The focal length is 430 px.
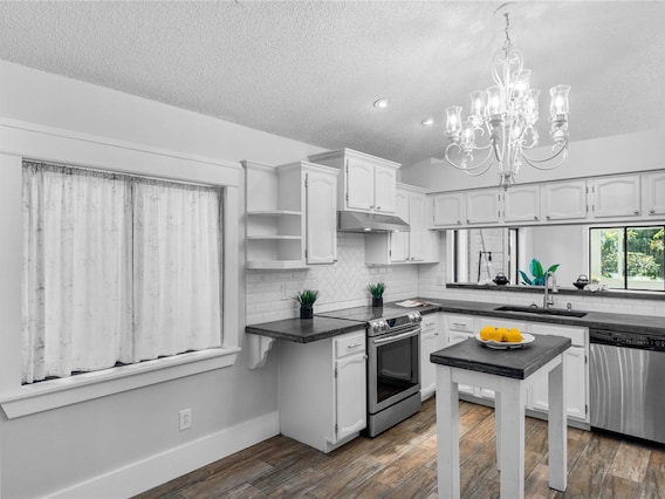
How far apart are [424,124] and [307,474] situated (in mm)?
3171

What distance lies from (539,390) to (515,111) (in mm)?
2645

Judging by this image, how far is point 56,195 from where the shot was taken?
8.21 feet

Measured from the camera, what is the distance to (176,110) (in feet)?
9.94

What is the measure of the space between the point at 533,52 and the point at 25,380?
151 inches

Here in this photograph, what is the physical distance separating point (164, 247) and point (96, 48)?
1250 millimetres

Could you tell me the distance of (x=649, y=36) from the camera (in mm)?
2811

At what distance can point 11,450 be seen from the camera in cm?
234

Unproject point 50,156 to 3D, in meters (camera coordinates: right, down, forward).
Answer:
(-1.54, -0.51, 2.39)

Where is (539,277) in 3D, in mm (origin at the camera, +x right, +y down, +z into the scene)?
(2201, 293, 4472)

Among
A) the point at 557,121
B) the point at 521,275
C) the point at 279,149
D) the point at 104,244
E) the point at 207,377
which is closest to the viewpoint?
the point at 557,121

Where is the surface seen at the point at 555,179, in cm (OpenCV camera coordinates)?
(218, -68, 410)

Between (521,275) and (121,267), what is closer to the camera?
(121,267)

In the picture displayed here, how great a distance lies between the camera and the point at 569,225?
4081 millimetres

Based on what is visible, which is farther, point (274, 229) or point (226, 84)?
point (274, 229)

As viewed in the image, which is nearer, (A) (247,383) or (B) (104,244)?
(B) (104,244)

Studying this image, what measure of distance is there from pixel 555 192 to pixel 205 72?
3.33m

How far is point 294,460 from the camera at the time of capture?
10.4ft

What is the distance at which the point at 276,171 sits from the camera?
11.9 ft

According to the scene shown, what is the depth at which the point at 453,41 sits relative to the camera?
2.86 m

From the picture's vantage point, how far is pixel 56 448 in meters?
2.49

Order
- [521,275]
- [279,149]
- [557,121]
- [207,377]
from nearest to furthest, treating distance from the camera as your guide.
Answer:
[557,121] → [207,377] → [279,149] → [521,275]

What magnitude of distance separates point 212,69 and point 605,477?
377 centimetres
